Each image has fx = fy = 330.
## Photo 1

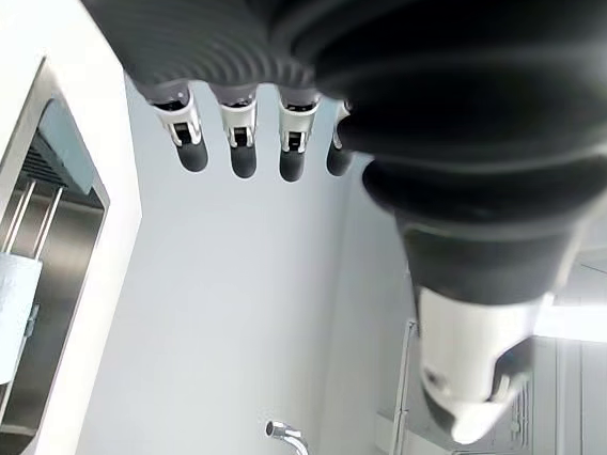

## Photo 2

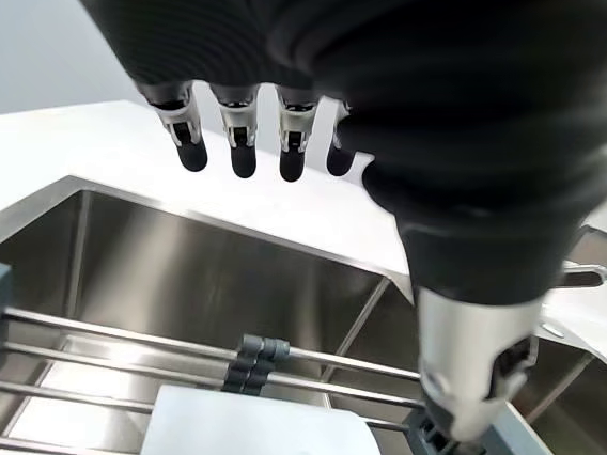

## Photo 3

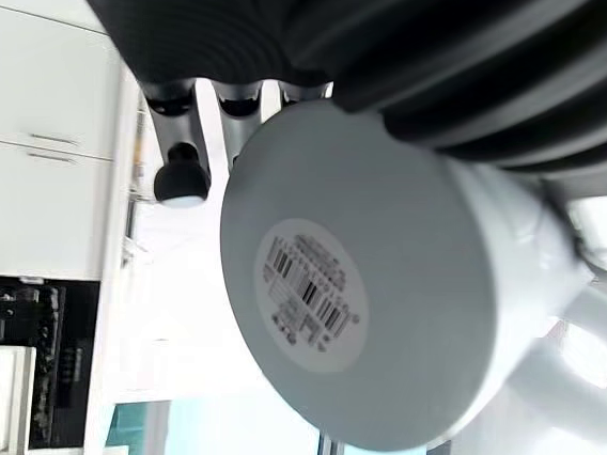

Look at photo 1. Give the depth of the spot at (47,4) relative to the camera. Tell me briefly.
The spot at (47,4) sits 0.25 m from the camera.
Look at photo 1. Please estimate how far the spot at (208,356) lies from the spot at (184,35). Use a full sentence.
A straight line from the spot at (208,356) to the spot at (184,35) would be 1.78 m long.
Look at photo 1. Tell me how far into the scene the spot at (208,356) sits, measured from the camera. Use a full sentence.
The distance from the camera to the spot at (208,356) is 1.65 m.
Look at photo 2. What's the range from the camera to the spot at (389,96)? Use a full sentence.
The image puts the spot at (389,96) at a depth of 0.05 m.
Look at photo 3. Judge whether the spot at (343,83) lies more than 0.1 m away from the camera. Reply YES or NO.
NO.
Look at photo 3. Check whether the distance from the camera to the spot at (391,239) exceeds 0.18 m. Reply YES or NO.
NO.
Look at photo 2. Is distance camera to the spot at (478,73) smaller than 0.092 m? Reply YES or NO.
YES.
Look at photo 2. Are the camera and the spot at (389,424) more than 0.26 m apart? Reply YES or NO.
NO.
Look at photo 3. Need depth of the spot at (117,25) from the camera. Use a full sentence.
The camera sees the spot at (117,25) at a depth of 0.07 m.
